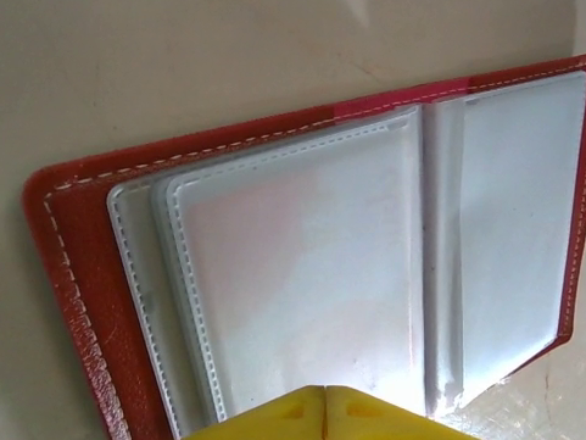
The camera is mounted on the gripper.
[request] How far is the spot at pixel x=210, y=415 from me, looking through this camera?
[reply] Approximately 93 mm.
[request] depth from camera for the spot at pixel x=363, y=417
[reply] Approximately 76 mm.
[request] Compare the spot at pixel x=475, y=215 with the spot at pixel x=123, y=374: which one is closer to the camera?
[reply] The spot at pixel x=123, y=374.
[request] For the log: distance between the spot at pixel x=295, y=159 and the spot at pixel x=133, y=207?
[reply] Approximately 30 mm.
[request] Find the depth of the spot at pixel x=133, y=207.
[reply] Approximately 78 mm.
